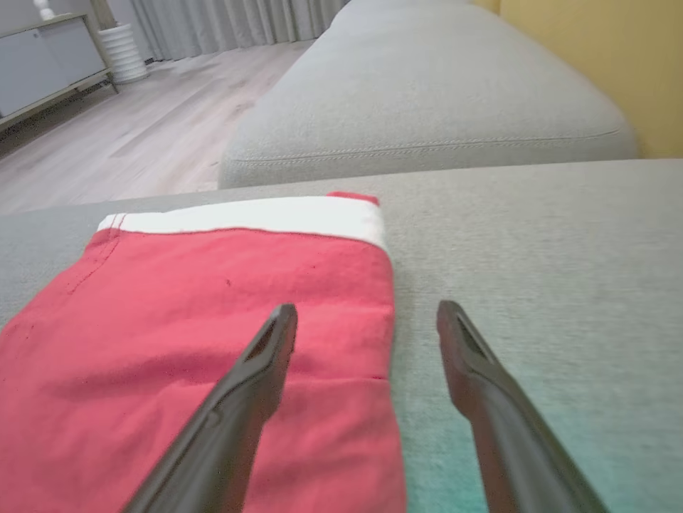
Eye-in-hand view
[request] Is the camera more than 20 cm away from the surface at (x=228, y=467)?
a: No
b: Yes
[reply] a
[request] depth from camera for the surface at (x=358, y=296)
a: 28.3 cm
b: 14.5 cm
c: 7.4 cm
d: 55.2 cm
[reply] b
[request] How far off is the surface at (x=319, y=282) from the surface at (x=523, y=218)?
a: 14.4 cm
b: 7.4 cm
[reply] a
[request] which one closer to camera, the surface at (x=549, y=386) or the surface at (x=523, y=218)?
a: the surface at (x=549, y=386)
b: the surface at (x=523, y=218)
[reply] a
[request] I'd like the distance from the camera to the surface at (x=319, y=282).
a: 14.7 cm
b: 8.2 cm
c: 47.5 cm
d: 26.4 cm
[reply] a
[request] I need to know which of the surface at (x=179, y=403) and the surface at (x=60, y=278) is farther from the camera.
a: the surface at (x=179, y=403)
b: the surface at (x=60, y=278)
[reply] b
